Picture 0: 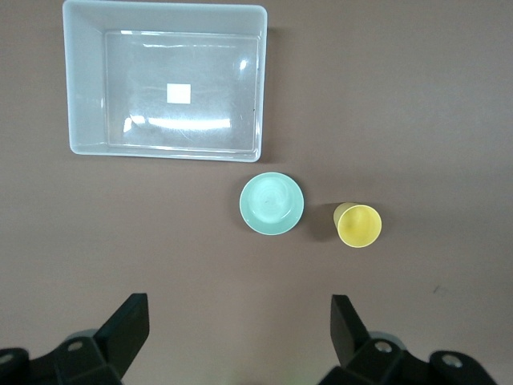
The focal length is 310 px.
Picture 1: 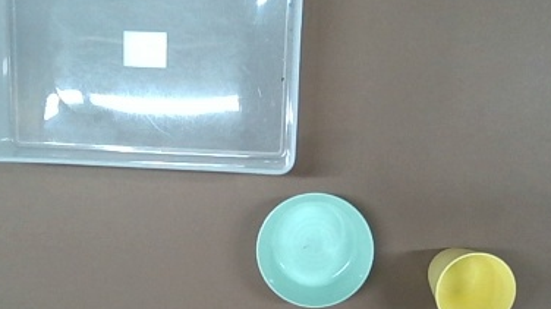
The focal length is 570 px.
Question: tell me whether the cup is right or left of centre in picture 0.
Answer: right

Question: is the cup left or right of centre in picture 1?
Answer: right

